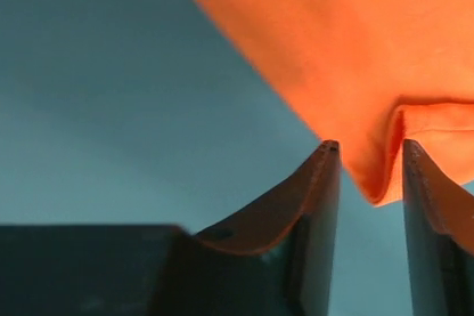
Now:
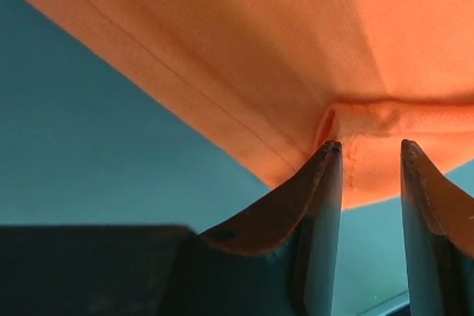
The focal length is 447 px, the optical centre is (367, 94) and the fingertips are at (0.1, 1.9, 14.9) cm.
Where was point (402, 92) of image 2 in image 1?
[456, 95]
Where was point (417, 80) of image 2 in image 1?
[467, 85]
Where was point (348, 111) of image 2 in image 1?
[413, 110]
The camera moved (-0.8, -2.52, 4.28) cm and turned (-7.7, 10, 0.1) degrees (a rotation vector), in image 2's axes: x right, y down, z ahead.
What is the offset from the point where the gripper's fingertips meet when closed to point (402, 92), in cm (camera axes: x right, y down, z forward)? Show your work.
Same point in image 1: (456, 95)
Lens distortion: small
With the camera's turn undone = (456, 95) rotated by (7.7, -10, -0.1) degrees = (377, 35)
Shift in y = 35 - 92 = -57 px
Pixels from centre = 35 - 94 = -59 px
Depth = (focal length × move down - pixels from centre × move ahead) / shift = (447 × (-2.52) - (-59) × 4.28) / (-57) = (-1126.44 - (-252.52)) / (-57) = -873.92 / (-57) = 15.3 cm
Right of the camera = (x - centre x) × depth / focal length = (402 - 367) × 15.3 / 447 = 1.2 cm
Down from the camera = (y - centre y) × depth / focal length = (92 - 94) × 15.3 / 447 = -0.1 cm
Offset = (right, down, depth) - fingertips = (1.2, -0.1, 15.3) - (0.1, 1.9, 14.9) = (1.1, -2.0, 0.4) cm
Between the fingers? no
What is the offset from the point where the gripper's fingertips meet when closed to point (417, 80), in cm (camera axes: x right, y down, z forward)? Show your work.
Same point in image 1: (467, 85)
Lens distortion: small
With the camera's turn undone = (467, 85) rotated by (7.7, -10, -0.1) degrees = (388, 25)
Shift in y = 25 - 80 = -55 px
Pixels from centre = 25 - 94 = -69 px
Depth = (focal length × move down - pixels from centre × move ahead) / shift = (447 × (-2.52) - (-69) × 4.28) / (-55) = (-1126.44 - (-295.32)) / (-55) = -831.12 / (-55) = 15.1 cm
Right of the camera = (x - centre x) × depth / focal length = (417 - 367) × 15.1 / 447 = 1.7 cm
Down from the camera = (y - centre y) × depth / focal length = (80 - 94) × 15.1 / 447 = -0.5 cm
Offset = (right, down, depth) - fingertips = (1.7, -0.5, 15.1) - (0.1, 1.9, 14.9) = (1.6, -2.4, 0.2) cm
Between the fingers? no
